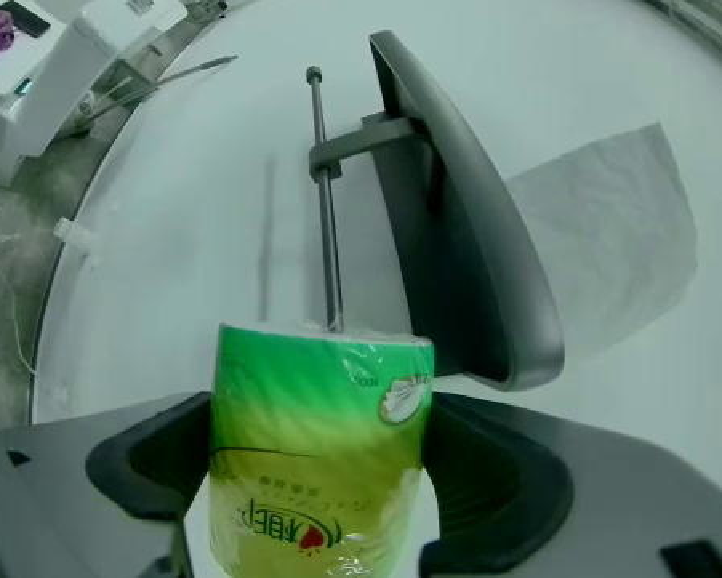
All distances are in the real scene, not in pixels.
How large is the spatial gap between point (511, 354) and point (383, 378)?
50mm

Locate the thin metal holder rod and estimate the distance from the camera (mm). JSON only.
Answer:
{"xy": [327, 207], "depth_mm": 137}

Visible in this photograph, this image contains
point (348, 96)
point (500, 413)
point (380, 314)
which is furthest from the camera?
point (348, 96)

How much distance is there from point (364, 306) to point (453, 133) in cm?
13.3

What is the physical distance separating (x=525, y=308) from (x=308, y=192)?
0.226 m

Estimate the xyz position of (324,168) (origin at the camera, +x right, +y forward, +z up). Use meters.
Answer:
(-0.022, 0.144, 0.078)

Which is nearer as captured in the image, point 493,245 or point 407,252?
point 493,245

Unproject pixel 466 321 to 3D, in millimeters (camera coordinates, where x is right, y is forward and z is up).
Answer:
(76, 171, -23)

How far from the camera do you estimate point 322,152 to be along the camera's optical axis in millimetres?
140

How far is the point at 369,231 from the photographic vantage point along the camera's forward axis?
211mm

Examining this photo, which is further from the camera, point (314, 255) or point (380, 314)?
point (314, 255)

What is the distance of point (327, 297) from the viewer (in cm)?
12.1

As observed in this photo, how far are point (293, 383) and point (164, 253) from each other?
1.120 ft

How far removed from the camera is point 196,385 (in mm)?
200

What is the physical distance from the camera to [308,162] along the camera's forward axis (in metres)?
0.257

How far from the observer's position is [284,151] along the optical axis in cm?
27.3

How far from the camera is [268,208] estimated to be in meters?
0.248

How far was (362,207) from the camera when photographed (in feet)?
0.720
